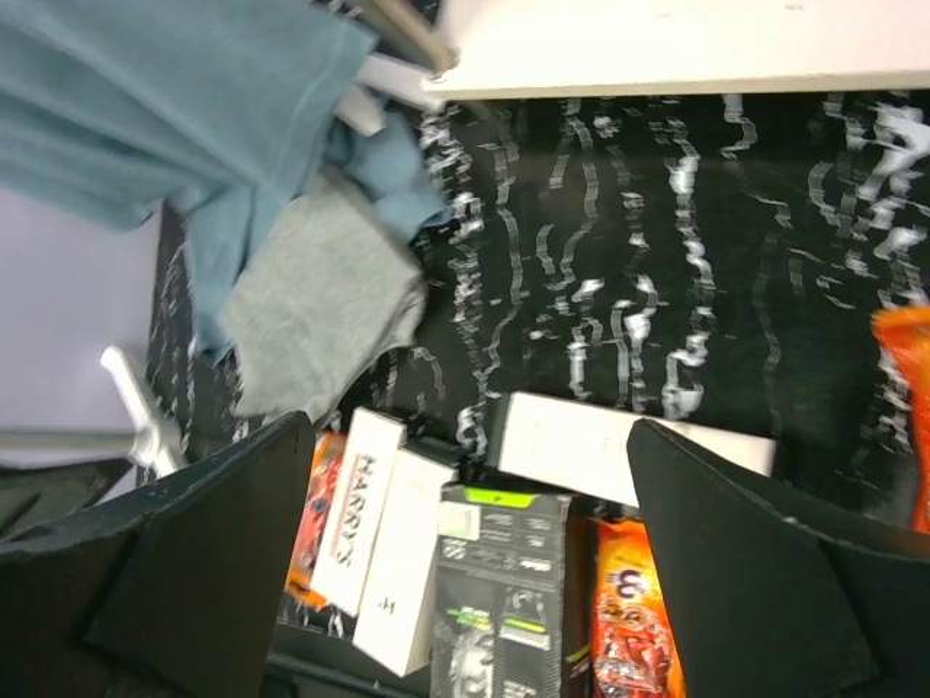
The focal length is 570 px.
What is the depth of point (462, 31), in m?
0.441
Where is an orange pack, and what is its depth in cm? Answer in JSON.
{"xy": [637, 665], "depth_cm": 34.8}
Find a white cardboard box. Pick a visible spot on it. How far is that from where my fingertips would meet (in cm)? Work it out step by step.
Where the fingertips would meet: pixel (464, 429), depth ≈ 14.9 cm
White cardboard box: pixel (375, 435), depth ≈ 47.5 cm
Forward = object depth - fingertip depth = 47.5 - 14.9 = 32.6 cm
Right of the fingertips ≈ -7.7 cm
Down from the fingertips ≈ 4.7 cm
Straight-line distance = √(forward² + right² + down²) = √(32.6² + (-7.7)² + 4.7²) = 33.8 cm
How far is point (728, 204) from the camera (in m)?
0.377
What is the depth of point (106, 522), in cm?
7.8
